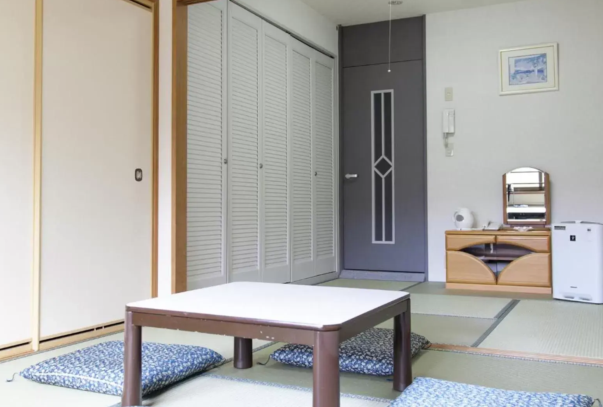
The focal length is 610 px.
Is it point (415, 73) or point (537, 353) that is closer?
point (537, 353)

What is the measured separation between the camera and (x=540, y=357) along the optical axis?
3.01 m

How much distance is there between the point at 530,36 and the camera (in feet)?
19.7

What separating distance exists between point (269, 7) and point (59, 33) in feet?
7.71

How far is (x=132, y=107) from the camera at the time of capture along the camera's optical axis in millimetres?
3735

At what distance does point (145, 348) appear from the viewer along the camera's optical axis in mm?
2734

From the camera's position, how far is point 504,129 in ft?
20.0

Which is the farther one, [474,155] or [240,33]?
[474,155]

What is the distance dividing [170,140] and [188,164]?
13.4 inches

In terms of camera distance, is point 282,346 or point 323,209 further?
point 323,209

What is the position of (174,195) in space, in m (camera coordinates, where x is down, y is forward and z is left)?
(-0.05, 3.87, 0.81)

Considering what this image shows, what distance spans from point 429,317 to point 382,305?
6.92 ft

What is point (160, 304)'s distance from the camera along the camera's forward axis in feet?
7.16

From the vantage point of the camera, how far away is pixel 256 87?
5.08 meters

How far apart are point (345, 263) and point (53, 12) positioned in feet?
14.2

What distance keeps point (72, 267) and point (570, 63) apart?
483cm

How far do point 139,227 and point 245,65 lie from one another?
177 cm

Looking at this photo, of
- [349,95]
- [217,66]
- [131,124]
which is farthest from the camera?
[349,95]

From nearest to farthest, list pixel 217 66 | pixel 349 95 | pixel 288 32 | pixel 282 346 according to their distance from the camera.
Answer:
1. pixel 282 346
2. pixel 217 66
3. pixel 288 32
4. pixel 349 95

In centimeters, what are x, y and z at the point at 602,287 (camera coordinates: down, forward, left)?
(65, 493, -233)

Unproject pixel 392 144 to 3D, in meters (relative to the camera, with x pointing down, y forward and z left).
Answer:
(-0.62, 6.53, -0.95)

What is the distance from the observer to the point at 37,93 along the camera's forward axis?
3039 millimetres

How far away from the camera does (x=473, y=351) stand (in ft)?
10.3
